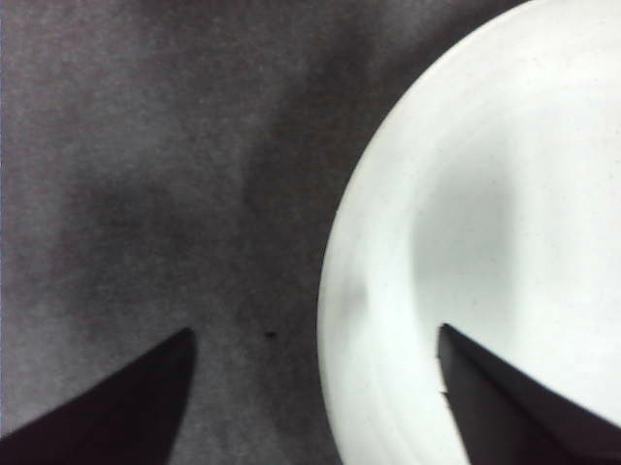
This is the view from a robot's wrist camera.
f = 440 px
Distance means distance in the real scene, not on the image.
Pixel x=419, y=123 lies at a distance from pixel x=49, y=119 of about 11.9 centimeters.
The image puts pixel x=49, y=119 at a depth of 14.5 centimeters.
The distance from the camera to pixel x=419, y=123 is 13.1 centimeters.
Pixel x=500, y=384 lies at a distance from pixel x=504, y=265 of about 6.9 centimeters.
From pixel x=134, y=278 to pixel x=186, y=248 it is 2.0 centimeters.
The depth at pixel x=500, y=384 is 8.8 centimeters.
